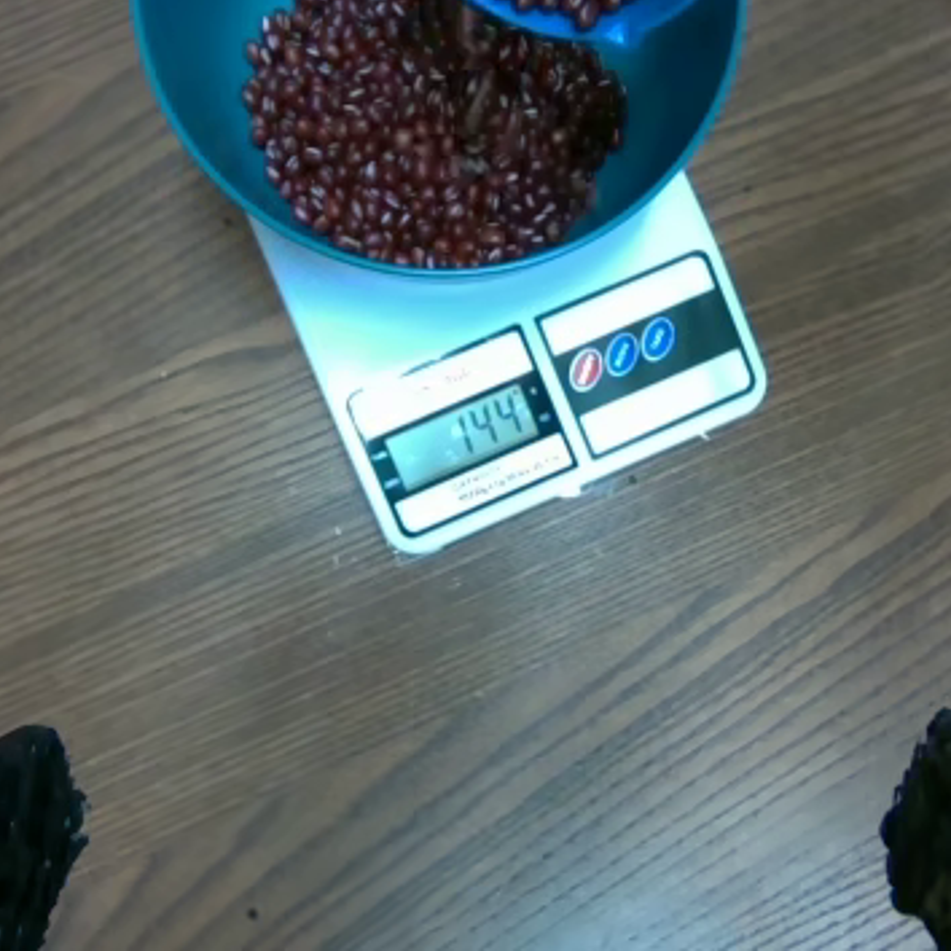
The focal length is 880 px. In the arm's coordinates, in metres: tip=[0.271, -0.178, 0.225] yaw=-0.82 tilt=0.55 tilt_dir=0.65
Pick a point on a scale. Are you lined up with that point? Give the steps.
Scale: at (675, 388)
Going straight down, the gripper lands at: (457, 615)
Offset right in the picture ≈ 0.078 m
Offset up in the picture ≈ 0.085 m
Picture right, in the arm's axes = (cos(yaw), sin(yaw)) = (cos(-0.82), sin(-0.82)) = (0.682, -0.731)
Picture up, in the arm's axes = (-sin(yaw), cos(yaw)) = (0.731, 0.682)
Move = offset right · picture right + offset up · picture up = 0.078 · (0.682, -0.731) + 0.085 · (0.731, 0.682) = (0.115, 0.001) m
New position = tip + move = (0.271, -0.178) + (0.115, 0.001) = (0.386, -0.177) m
Distance to move = √(0.115² + 0.001²) = 0.115 m
Lined up (within 0.02 m)? 0.115 ≥ 0.02, so no
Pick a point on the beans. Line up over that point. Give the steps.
Beans: at (420, 132)
Going straight down, the gripper lands at: (457, 615)
Offset right in the picture ≈ -0.016 m
Offset up in the picture ≈ 0.157 m
Picture right, in the arm's axes = (cos(yaw), sin(yaw)) = (cos(-0.82), sin(-0.82)) = (0.682, -0.731)
Picture up, in the arm's axes = (-sin(yaw), cos(yaw)) = (0.731, 0.682)
Move = offset right · picture right + offset up · picture up = -0.016 · (0.682, -0.731) + 0.157 · (0.731, 0.682) = (0.104, 0.119) m
New position = tip + move = (0.271, -0.178) + (0.104, 0.119) = (0.375, -0.059) m
Distance to move = √(0.104² + 0.119²) = 0.158 m
Lined up before the move (within 0.02 m)? 0.158 ≥ 0.02, so no
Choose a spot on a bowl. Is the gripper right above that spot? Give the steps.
Bowl: at (699, 106)
Going straight down, the gripper lands at: (457, 615)
Offset right in the picture ≈ 0.066 m
Offset up in the picture ≈ 0.154 m
Picture right, in the arm's axes = (cos(yaw), sin(yaw)) = (cos(-0.82), sin(-0.82)) = (0.682, -0.731)
Picture up, in the arm's axes = (-sin(yaw), cos(yaw)) = (0.731, 0.682)
Move = offset right · picture right + offset up · picture up = 0.066 · (0.682, -0.731) + 0.154 · (0.731, 0.682) = (0.158, 0.057) m
New position = tip + move = (0.271, -0.178) + (0.158, 0.057) = (0.429, -0.121) m
Distance to move = √(0.158² + 0.057²) = 0.168 m
Lined up (within 0.02 m)? 0.168 ≥ 0.02, so no
